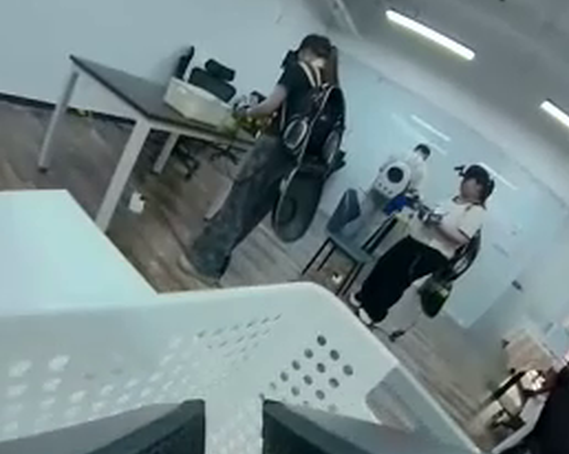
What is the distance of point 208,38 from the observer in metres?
3.480

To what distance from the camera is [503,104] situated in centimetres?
431.4

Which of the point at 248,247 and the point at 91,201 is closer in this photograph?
the point at 91,201

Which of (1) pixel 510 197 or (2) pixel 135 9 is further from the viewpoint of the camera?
(1) pixel 510 197

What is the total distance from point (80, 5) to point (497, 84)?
206.10 inches

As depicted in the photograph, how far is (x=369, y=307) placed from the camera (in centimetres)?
290.5

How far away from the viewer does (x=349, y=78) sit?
515.0 cm

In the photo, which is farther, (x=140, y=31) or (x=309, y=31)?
(x=309, y=31)

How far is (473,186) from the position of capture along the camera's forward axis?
231.8 centimetres

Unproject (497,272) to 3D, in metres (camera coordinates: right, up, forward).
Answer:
(3.176, -0.647, 4.605)

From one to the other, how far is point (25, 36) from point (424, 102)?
16.495 feet

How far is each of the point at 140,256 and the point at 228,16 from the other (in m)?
3.184

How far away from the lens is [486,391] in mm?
3477

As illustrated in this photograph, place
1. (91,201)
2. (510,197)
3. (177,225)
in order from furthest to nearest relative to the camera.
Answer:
(510,197) → (177,225) → (91,201)

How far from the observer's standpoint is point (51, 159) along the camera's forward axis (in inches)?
75.17

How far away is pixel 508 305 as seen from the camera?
15.003 ft

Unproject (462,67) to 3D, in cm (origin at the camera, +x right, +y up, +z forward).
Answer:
(266.9, 233.4, 447.0)

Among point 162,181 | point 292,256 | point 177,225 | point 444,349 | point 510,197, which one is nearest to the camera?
point 177,225

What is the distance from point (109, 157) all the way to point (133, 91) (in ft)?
3.794

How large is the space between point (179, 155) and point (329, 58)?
7.078ft

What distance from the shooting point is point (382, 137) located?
505.3 centimetres

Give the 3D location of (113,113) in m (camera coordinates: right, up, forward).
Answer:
(-1.799, 1.241, 3.144)

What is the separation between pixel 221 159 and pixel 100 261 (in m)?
4.014
